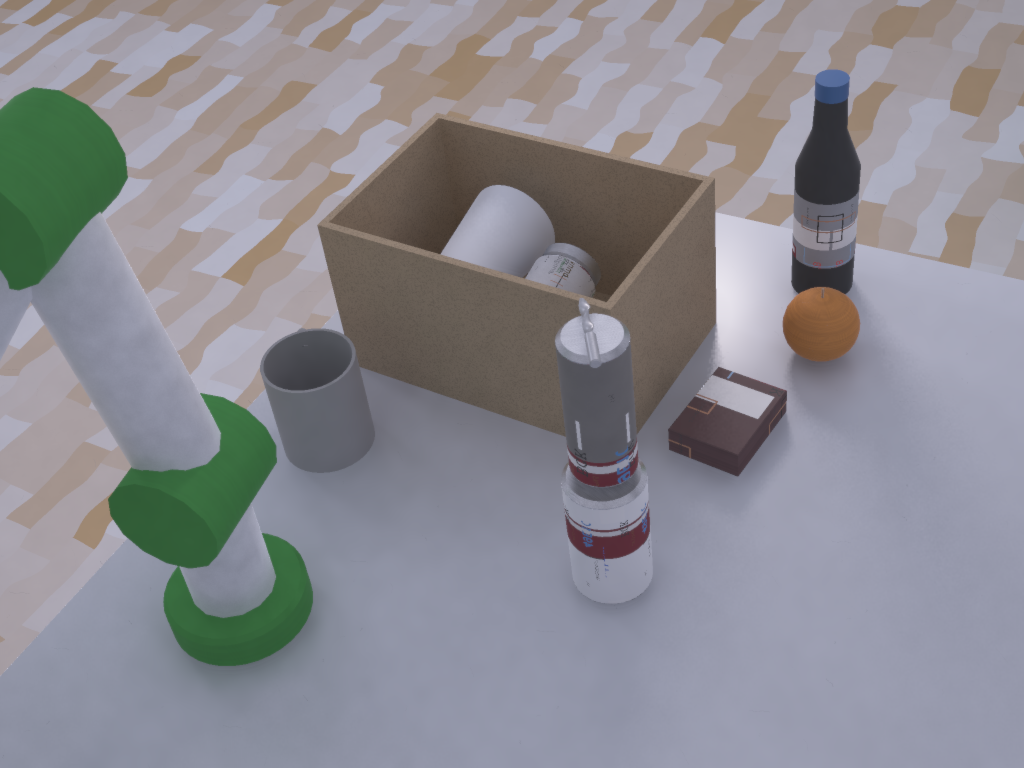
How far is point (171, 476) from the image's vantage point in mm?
1014

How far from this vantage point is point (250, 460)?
106.0 centimetres

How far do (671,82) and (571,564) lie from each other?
2.117 metres

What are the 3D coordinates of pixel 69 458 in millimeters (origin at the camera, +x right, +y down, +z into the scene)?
(-752, 127, 2401)

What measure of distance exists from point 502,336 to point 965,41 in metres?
2.199

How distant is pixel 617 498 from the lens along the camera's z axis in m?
1.059

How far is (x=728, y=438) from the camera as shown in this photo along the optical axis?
1224mm

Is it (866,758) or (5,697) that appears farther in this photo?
(5,697)

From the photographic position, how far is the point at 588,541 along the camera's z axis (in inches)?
42.87

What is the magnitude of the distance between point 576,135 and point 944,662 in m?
2.044

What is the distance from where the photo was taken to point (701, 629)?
3.650ft

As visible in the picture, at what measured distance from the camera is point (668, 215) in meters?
1.313

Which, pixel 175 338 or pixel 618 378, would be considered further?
pixel 175 338

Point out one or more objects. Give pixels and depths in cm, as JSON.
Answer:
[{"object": "box", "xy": [727, 421], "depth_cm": 124.0}, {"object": "bottle", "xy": [826, 193], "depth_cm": 130.1}]

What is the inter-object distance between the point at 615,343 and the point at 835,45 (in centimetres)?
234.0

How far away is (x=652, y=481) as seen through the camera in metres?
1.234

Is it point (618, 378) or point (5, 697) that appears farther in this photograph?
point (5, 697)

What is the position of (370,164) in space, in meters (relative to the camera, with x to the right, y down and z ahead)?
(-0.297, -0.461, 2.968)
